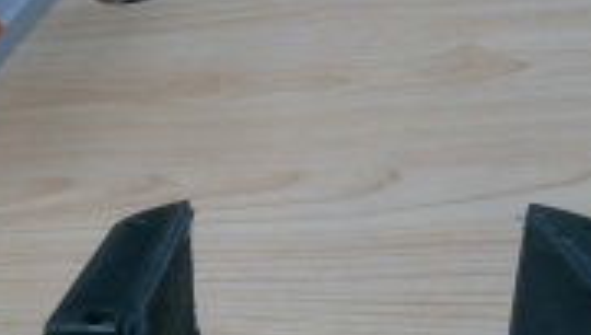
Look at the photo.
**Tell me the distance from the camera to pixel (x=24, y=320). [cm] No need to be exact. Spell it out.**
twenty-one centimetres

**What distance is pixel (x=458, y=44) from the camera at in cm? No need to be exact. Spell it out.**
thirty centimetres

**Estimate the camera's range to pixel (x=149, y=116). [cm] No need to be exact. Spell it out.**
twenty-nine centimetres

**how about pixel (x=287, y=87), is it farther than 10 centimetres from the camera
Return a boolean.**
true

